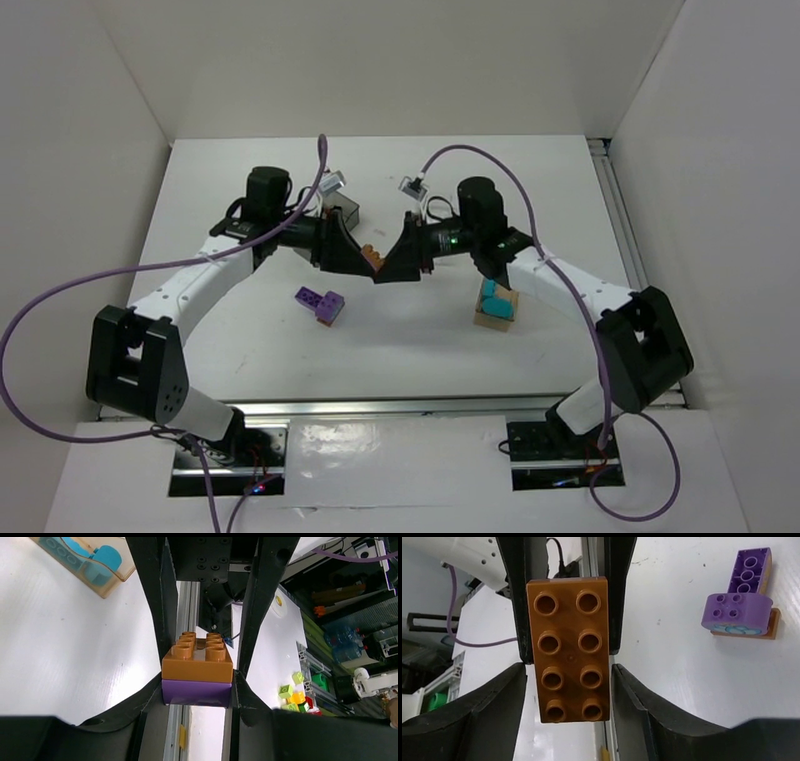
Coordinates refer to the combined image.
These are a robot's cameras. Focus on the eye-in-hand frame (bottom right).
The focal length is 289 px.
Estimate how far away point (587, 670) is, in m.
0.12
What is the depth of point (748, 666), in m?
0.30
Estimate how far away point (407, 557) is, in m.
2.53
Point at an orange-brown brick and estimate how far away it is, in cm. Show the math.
Location: (567, 649)
Edges: (566, 578), (571, 722)
Size in the image = sqrt((571 - 566)**2 + (722 - 578)**2) = 144 px
Actual size ~ 6.3 cm
Distance = focal length * actual size / size in the image = 289 * 6.3 / 144 = 12.6 cm
